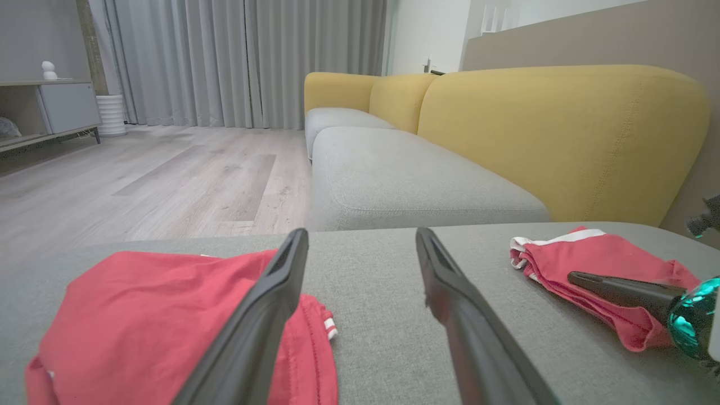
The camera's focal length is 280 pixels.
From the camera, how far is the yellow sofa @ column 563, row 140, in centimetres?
69.7 cm
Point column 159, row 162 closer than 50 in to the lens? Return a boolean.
false
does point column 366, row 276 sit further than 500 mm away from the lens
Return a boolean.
false
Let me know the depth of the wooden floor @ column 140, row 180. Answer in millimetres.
1505 mm
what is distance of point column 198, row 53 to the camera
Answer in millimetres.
2883 mm
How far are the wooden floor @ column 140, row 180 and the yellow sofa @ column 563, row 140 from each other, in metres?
1.932 m
